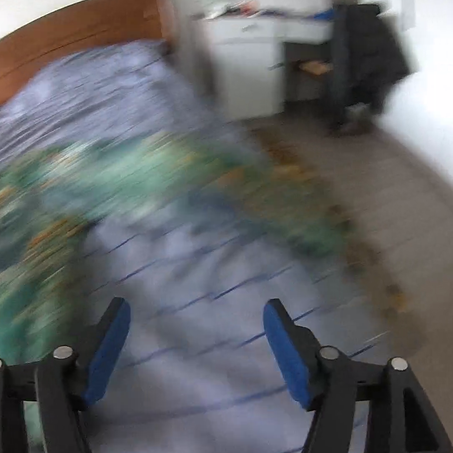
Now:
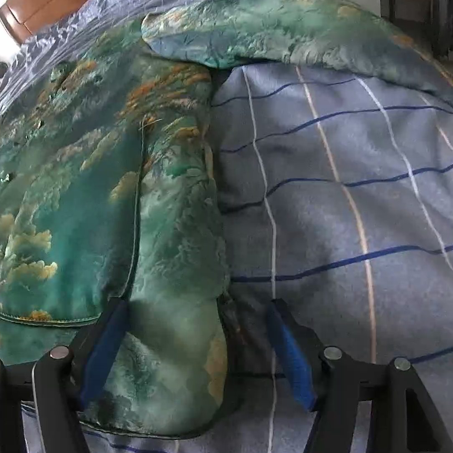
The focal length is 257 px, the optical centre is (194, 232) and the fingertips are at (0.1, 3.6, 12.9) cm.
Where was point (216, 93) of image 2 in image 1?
[84, 245]
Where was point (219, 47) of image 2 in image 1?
[90, 204]
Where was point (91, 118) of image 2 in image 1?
[5, 256]
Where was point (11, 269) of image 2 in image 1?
out of view
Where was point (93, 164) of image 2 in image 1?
[3, 302]
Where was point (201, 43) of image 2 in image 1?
[79, 200]
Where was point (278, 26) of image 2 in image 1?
[130, 184]
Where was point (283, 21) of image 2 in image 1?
[132, 183]
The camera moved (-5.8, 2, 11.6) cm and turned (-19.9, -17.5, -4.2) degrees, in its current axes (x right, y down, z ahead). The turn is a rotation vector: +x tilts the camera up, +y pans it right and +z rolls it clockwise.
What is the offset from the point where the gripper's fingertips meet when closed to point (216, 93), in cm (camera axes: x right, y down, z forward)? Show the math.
Match in image 1: (84, 245)
Lens distortion: too large to triangulate
Depth by eye ≈ 19.2 cm
Right of the camera ≈ 1.8 cm
Down from the camera ≈ -11.6 cm
Offset = (right, down, depth) - fingertips = (1.8, -11.6, 19.2) - (0.1, 3.6, 12.9) = (1.7, -15.2, 6.3) cm
Between the fingers? no
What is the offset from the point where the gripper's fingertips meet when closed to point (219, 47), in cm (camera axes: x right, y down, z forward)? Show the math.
Match in image 1: (90, 204)
Lens distortion: too large to triangulate
Depth by eye ≈ 20.6 cm
Right of the camera ≈ 2.5 cm
Down from the camera ≈ -18.4 cm
Offset = (right, down, depth) - fingertips = (2.5, -18.4, 20.6) - (0.1, 3.6, 12.9) = (2.4, -22.0, 7.7) cm
Between the fingers? no
